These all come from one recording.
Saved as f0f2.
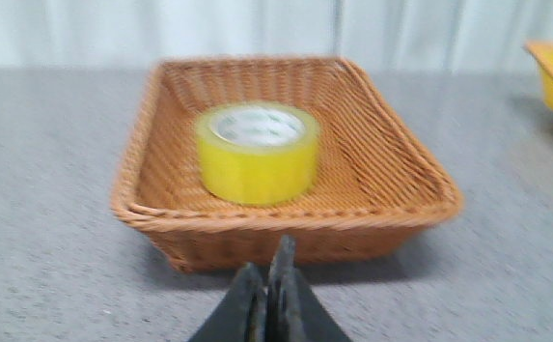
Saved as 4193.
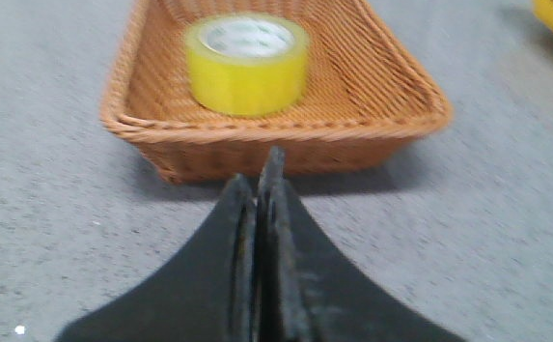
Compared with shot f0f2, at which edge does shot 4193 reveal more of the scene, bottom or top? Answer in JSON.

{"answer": "bottom"}

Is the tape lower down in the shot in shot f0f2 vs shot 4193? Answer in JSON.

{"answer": "yes"}

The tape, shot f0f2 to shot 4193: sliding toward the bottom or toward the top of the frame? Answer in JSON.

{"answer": "toward the top"}

